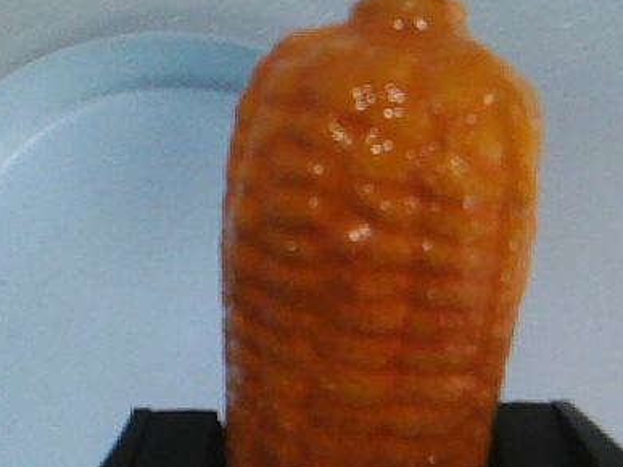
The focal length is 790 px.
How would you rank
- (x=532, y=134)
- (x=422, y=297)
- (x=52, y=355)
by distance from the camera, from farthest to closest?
(x=52, y=355), (x=532, y=134), (x=422, y=297)

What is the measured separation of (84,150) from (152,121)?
0.073 feet

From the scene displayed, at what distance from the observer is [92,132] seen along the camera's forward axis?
0.239 meters

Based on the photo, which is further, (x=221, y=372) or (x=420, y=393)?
(x=221, y=372)

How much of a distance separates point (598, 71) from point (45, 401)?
189 millimetres

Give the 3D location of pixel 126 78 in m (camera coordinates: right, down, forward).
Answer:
(-0.054, -0.045, 0.237)

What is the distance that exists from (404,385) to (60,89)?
0.585 ft

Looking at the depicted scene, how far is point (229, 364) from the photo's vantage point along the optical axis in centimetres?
10.3

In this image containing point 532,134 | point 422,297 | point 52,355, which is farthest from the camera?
point 52,355

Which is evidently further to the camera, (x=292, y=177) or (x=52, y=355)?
(x=52, y=355)

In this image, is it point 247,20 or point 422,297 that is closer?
point 422,297

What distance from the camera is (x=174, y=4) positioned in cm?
23.8

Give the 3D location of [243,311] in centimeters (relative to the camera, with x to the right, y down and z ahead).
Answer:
(-0.8, 1.0, 9.7)

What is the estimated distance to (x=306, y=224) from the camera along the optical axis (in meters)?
0.090

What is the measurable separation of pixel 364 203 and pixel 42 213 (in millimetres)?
177

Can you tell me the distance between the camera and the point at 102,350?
0.240 m

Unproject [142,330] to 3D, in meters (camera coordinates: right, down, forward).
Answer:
(-0.050, 0.029, 0.238)

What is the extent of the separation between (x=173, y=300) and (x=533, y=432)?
0.151 meters

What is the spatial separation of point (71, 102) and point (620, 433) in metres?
0.186

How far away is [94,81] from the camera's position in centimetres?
23.7

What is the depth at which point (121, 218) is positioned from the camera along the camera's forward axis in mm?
239

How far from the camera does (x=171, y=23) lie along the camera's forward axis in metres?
0.238

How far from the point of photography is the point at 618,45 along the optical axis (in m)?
0.222
